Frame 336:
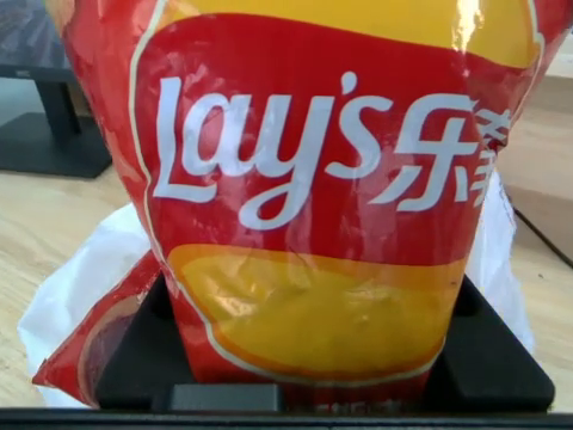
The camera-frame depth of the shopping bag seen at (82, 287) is 8.4 in.
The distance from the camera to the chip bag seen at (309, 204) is 2.2 in.
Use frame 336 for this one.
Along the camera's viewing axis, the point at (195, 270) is 2.4 in out.
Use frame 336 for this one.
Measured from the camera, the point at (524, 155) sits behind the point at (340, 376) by 15.5 in.
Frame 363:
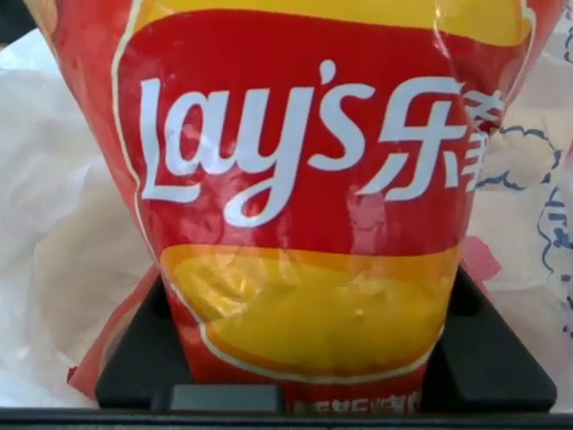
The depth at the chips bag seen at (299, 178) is 2.1 in.
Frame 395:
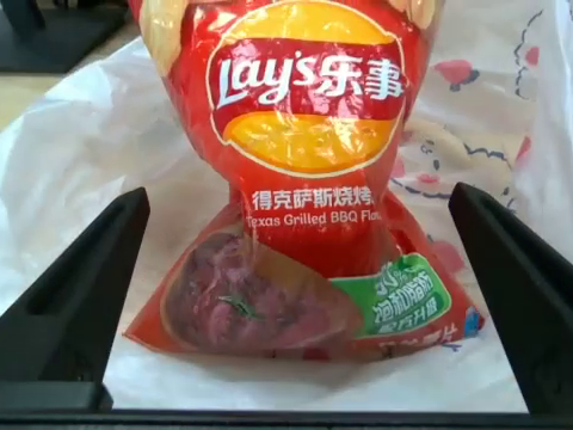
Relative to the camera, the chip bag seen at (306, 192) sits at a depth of 5.0 in.
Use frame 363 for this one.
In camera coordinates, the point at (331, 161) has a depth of 2.1 in.
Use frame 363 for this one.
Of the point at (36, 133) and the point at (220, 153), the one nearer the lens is the point at (220, 153).
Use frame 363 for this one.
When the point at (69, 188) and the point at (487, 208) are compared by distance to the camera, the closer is the point at (69, 188).
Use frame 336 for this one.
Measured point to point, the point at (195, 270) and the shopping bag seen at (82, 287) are 7.2 in apart.
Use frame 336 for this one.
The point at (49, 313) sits 7.6 in from the camera.
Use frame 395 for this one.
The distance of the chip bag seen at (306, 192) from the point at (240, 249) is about 1.2 in.
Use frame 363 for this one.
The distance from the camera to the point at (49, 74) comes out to 5.9 in.
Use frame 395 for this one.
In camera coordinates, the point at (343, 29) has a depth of 5.7 in.
